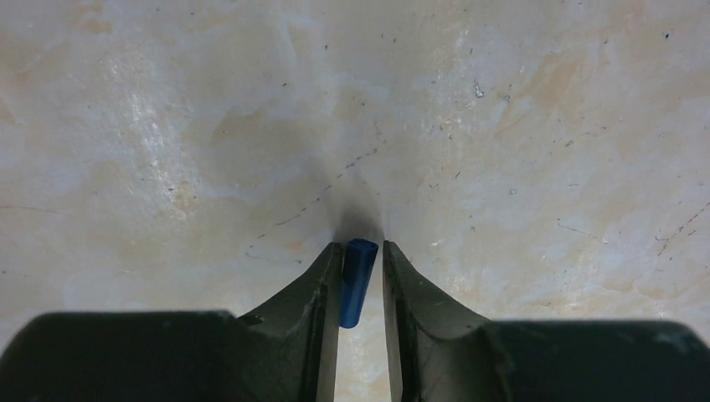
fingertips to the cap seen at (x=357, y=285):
1.6 centimetres.
